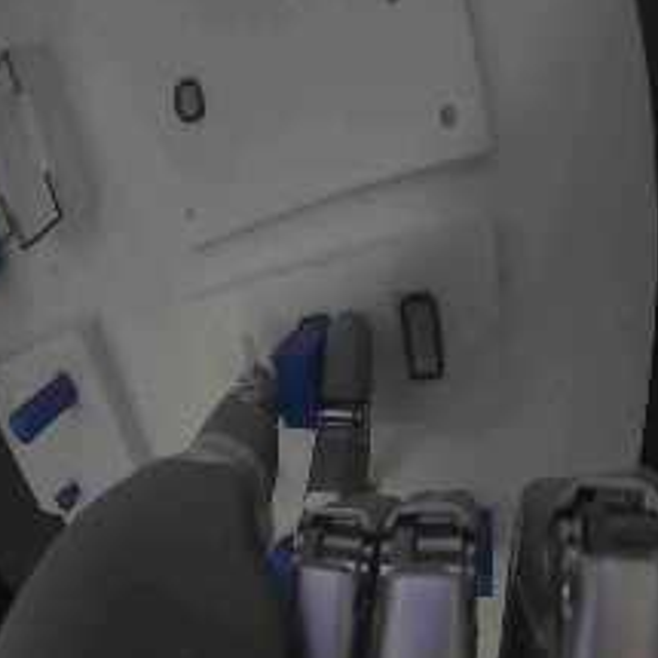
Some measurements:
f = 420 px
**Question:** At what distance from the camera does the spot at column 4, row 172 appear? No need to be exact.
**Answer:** Close to 159 mm.

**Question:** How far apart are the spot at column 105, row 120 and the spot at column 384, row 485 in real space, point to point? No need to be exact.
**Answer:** 168 mm

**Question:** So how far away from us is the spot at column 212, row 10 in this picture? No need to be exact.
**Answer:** The depth is 122 mm.

